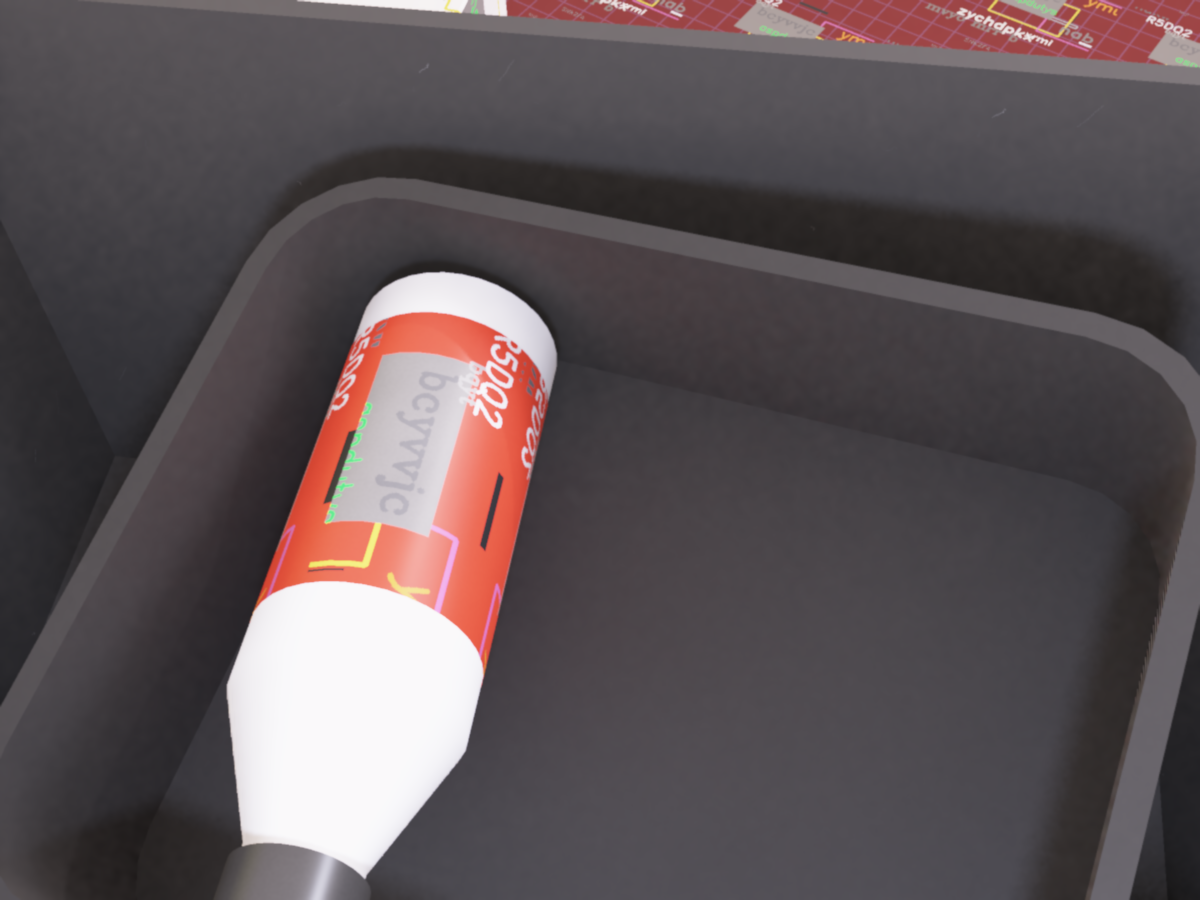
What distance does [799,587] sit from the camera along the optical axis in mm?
388

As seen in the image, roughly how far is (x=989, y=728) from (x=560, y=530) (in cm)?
12.2

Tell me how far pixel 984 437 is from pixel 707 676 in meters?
0.092

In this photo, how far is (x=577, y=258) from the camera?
380mm

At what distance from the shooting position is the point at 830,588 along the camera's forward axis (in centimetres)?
38.7

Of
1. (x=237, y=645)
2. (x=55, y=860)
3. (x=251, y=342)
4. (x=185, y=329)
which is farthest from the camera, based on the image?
(x=185, y=329)

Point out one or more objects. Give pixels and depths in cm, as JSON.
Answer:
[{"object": "bottle", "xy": [385, 586], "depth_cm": 32.7}]

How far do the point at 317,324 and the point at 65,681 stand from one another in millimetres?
117

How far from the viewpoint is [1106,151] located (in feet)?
1.298

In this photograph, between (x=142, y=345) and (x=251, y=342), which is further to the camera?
(x=142, y=345)

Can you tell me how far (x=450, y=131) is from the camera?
1.394 ft

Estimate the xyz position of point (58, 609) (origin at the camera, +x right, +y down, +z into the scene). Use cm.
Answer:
(-12.4, 3.7, 35.0)

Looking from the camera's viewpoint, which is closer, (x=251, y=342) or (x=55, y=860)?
(x=55, y=860)

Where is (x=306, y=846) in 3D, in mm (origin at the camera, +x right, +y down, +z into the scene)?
(-58, 78, 301)

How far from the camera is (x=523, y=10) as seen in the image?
7.190 ft

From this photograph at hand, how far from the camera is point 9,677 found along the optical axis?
1.714ft

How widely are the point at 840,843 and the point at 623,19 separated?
6.395ft

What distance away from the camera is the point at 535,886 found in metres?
0.367
